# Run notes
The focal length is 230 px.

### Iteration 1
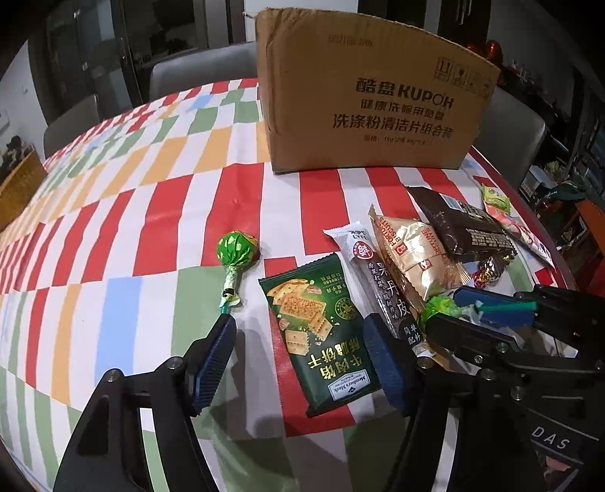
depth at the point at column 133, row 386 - 58 millimetres
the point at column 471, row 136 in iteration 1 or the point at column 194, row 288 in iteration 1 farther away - The point at column 471, row 136 in iteration 1
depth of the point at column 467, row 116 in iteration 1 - 158 millimetres

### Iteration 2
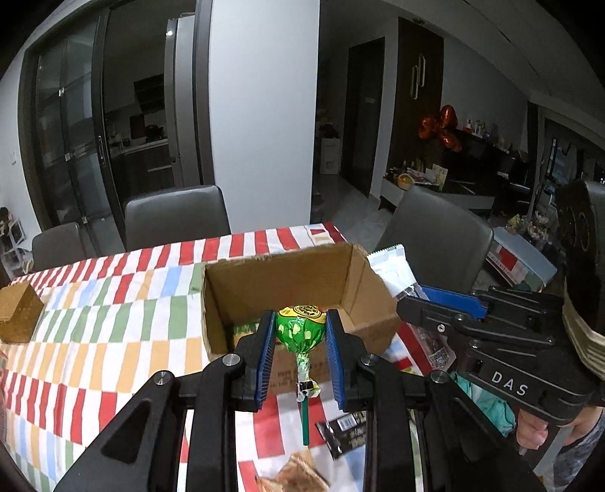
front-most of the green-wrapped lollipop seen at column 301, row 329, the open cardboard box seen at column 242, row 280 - The green-wrapped lollipop
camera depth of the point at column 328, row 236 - 649 millimetres

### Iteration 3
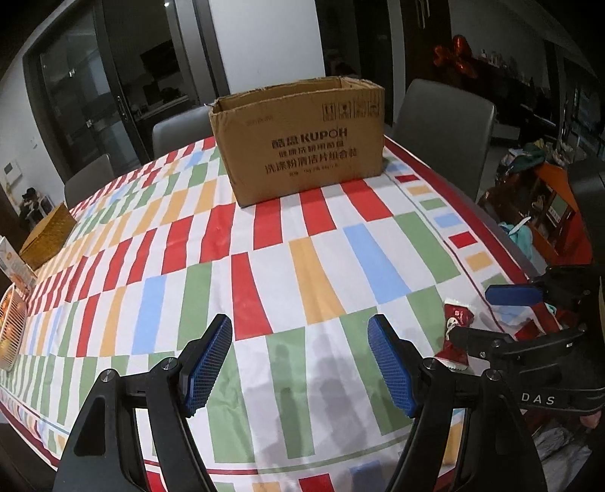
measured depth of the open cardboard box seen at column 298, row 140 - 274 millimetres
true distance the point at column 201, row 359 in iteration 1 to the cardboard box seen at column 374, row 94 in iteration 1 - 205 millimetres
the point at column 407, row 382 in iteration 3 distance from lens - 67 millimetres
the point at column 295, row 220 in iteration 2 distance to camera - 1562 millimetres
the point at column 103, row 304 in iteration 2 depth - 402 millimetres
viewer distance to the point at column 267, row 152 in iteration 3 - 279 millimetres
